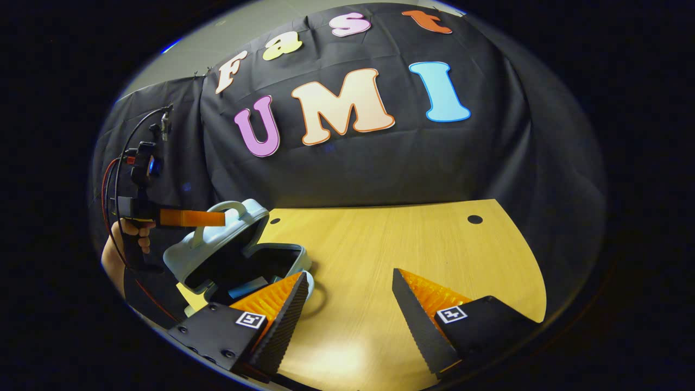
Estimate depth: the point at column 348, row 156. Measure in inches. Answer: 27.9in.
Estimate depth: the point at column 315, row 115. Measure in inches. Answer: 25.4in.
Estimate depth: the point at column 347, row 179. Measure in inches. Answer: 29.7in.
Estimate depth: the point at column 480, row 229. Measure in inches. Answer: 18.0in.
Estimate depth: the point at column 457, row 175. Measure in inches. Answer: 24.4in.
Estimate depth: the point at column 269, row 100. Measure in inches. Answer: 24.6in.
